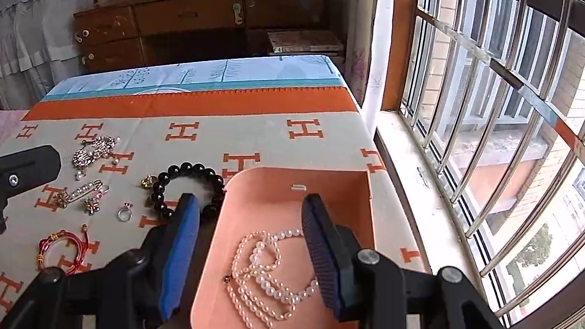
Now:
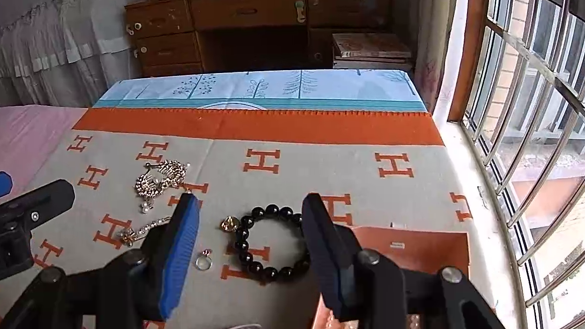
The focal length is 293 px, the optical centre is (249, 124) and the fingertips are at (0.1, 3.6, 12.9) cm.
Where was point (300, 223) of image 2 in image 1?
[210, 180]
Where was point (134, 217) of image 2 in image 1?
[69, 184]
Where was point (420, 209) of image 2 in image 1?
[327, 162]
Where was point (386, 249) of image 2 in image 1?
[288, 192]
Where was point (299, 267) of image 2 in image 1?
[207, 212]
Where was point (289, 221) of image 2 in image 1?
[202, 177]
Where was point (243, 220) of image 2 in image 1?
[160, 176]
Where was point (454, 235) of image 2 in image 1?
[356, 175]
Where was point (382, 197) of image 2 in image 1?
[290, 154]
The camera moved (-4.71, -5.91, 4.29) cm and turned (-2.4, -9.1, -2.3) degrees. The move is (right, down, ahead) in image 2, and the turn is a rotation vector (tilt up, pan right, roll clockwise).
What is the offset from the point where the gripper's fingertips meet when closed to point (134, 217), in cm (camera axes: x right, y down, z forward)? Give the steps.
Same point in image 1: (69, 184)
Lens distortion: large, but it mostly cancels out here
With the camera's turn undone = (69, 184) rotated by (2.4, 9.1, 2.3) degrees = (127, 161)
Parallax in y = 161 - 217 = -56 px
Pixels from centre = 161 - 124 = 37 px
Depth = (focal length * move down - pixels from centre * move ahead) / parallax = (293 * (-5.91) - 37 * 4.29) / (-56) = (-1731.63 - 158.73) / (-56) = -1890.36 / (-56) = 33.8 cm
Right of the camera: about -14.6 cm
Down from the camera: about 11.7 cm
From the fingertips = (right, down, depth) - fingertips = (-14.6, 11.7, 33.8) - (0.1, 3.6, 12.9) = (-14.7, 8.1, 20.9) cm
If I closed now, would that point be between the fingertips? no
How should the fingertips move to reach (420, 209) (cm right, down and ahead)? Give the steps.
Same point in image 1: (327, 162)
Lens distortion: too large to triangulate
Estimated depth: about 28.3 cm
Right of the camera: about 19.6 cm
Down from the camera: about 9.7 cm
From the fingertips = (right, down, depth) - fingertips = (19.6, 9.7, 28.3) - (0.1, 3.6, 12.9) = (19.5, 6.1, 15.4) cm
If I closed now, would that point be between the fingertips? no
